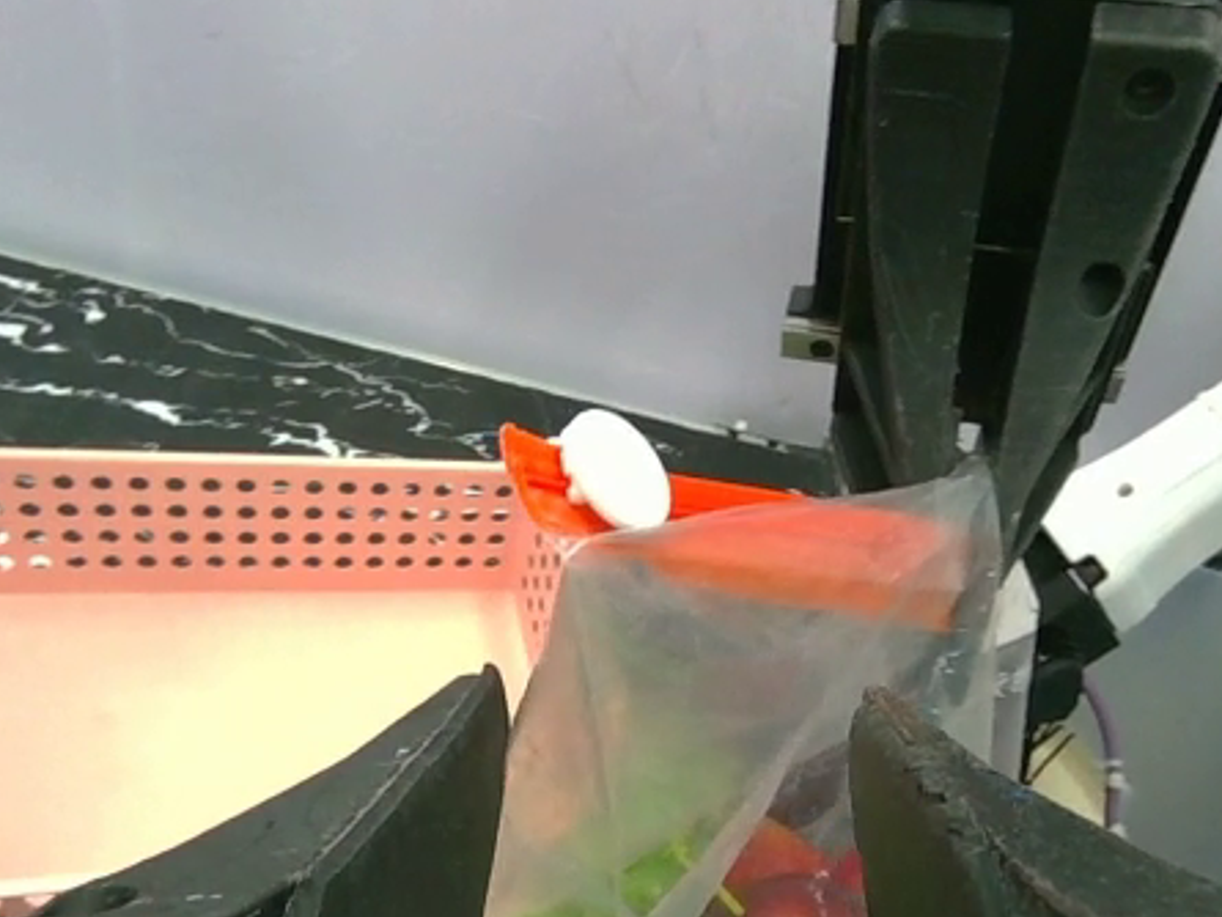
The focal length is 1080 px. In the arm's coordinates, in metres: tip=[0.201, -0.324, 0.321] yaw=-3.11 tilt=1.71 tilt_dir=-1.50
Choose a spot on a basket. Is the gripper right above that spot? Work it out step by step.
Basket: pixel (108, 649)
Spot straight below the gripper: (669, 709)
Offset right in the image ≈ -0.188 m
Offset up in the image ≈ 0.240 m
Image right, in the arm's axes = (cos(yaw), sin(yaw)) = (cos(-3.11), sin(-3.11)) = (-1.000, -0.032)
Image up, in the arm's axes = (-sin(yaw), cos(yaw)) = (0.032, -1.000)
Move = offset right × image right + offset up × image up = -0.188 × (-1.000, -0.032) + 0.240 × (0.032, -1.000) = (0.196, -0.234) m
Target = tip + move = (0.201, -0.324) + (0.196, -0.234) = (0.397, -0.558) m
Distance to move = √(0.196² + (-0.234)²) = 0.305 m
Lined up (within 0.02 m)? 0.305 ≥ 0.02, so no
